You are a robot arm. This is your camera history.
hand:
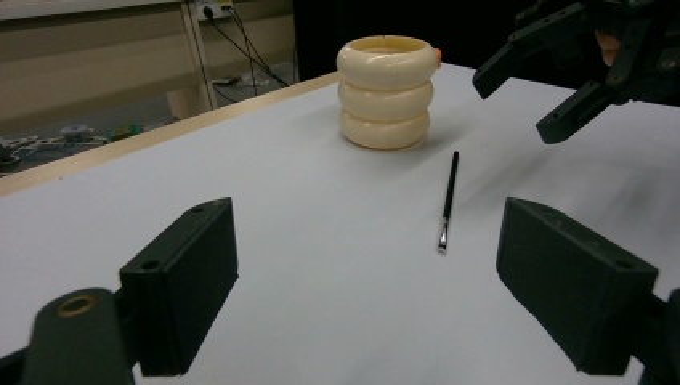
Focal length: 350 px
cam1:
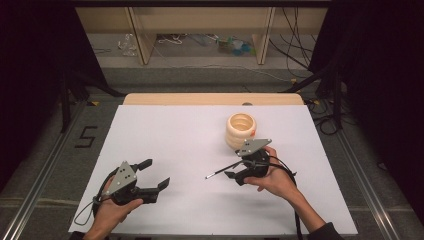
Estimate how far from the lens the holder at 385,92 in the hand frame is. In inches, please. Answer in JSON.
{"answer_in": 13.5}
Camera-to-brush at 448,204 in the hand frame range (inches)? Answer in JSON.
{"answer_in": 11.8}
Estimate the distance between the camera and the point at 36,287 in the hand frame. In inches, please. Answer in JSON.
{"answer_in": 9.3}
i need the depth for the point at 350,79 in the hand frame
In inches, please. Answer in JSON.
{"answer_in": 13.8}
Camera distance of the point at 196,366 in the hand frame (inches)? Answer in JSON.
{"answer_in": 7.5}
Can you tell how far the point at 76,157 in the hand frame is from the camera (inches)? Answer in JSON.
{"answer_in": 16.8}
